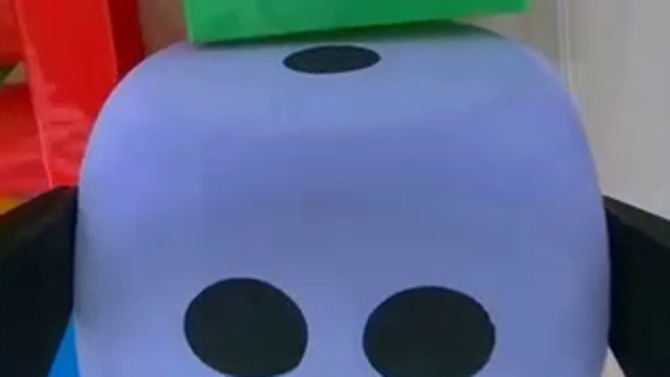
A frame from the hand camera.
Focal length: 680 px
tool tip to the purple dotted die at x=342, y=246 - 2 centimetres
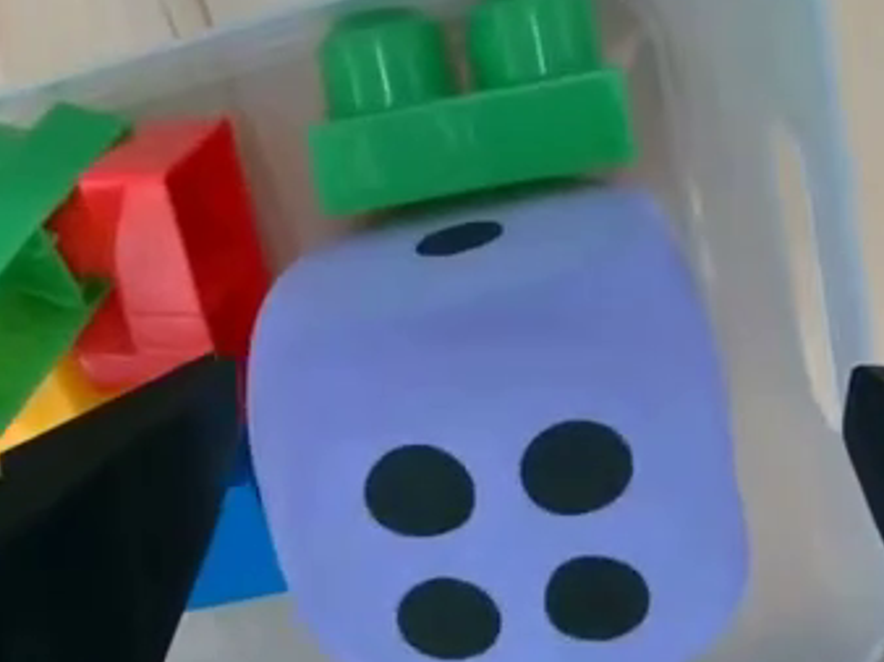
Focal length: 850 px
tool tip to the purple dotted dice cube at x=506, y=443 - 2 centimetres
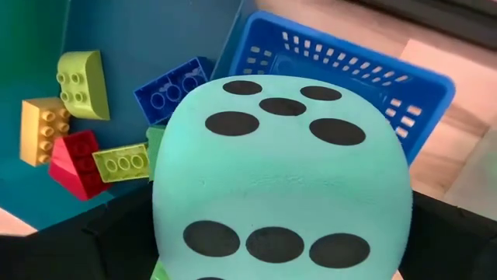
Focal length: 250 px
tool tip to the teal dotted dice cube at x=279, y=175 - 4 centimetres
